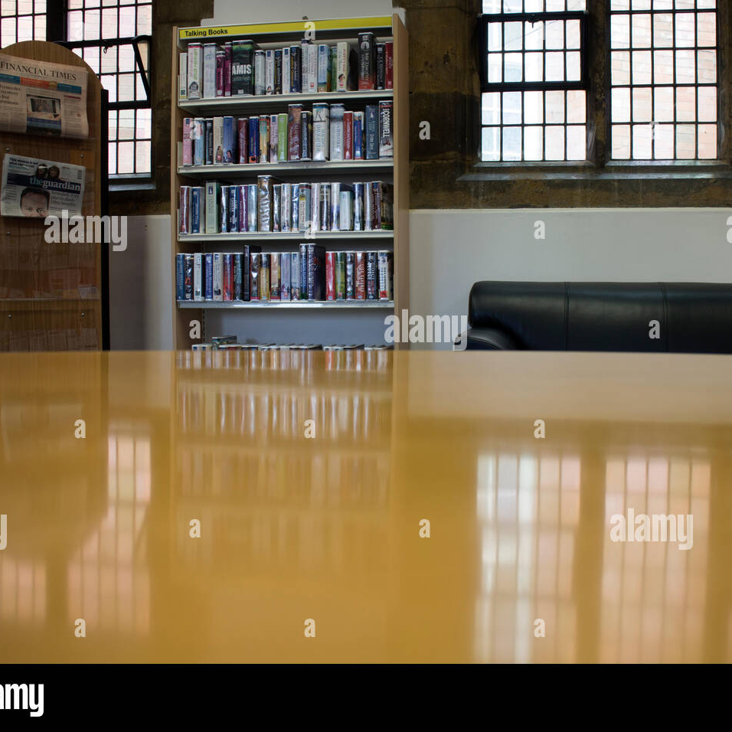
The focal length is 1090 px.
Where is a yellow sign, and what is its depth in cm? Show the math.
Position in the image: (283, 27)
Edge pixels: (178, 35), (389, 21)
Apparent size = √((389 − 178)² + (35 − 21)²) = 211 px
Real size ≈ 85.8 cm
Distance from the camera = focal length × real size ÷ apparent size = 1090 × 85.8 ÷ 211 = 443.2 cm
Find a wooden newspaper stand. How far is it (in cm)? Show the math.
Position in the image: (21, 247)
Edge pixels: (36, 40), (38, 348)
Apparent size = √((38 − 36)² + (348 − 40)²) = 308 px
Real size ≈ 118.6 cm
Distance from the camera = focal length × real size ÷ apparent size = 1090 × 118.6 ÷ 308 = 419.7 cm
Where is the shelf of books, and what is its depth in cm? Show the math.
Position in the image: (290, 181)
Edge pixels: (279, 341), (299, 22)
Apparent size = √((299 − 279)² + (341 − 22)²) = 320 px
Real size ≈ 132.4 cm
Distance from the camera = focal length × real size ÷ apparent size = 1090 × 132.4 ÷ 320 = 451.0 cm
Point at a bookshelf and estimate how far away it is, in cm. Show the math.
Position in the image: (335, 171)
Edge pixels: (282, 341), (312, 21)
Apparent size = √((312 − 282)² + (341 − 21)²) = 321 px
Real size ≈ 135.6 cm
Distance from the camera = focal length × real size ÷ apparent size = 1090 × 135.6 ÷ 321 = 460.4 cm
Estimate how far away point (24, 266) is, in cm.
418.1
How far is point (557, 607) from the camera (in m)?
1.46
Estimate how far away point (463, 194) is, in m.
4.71
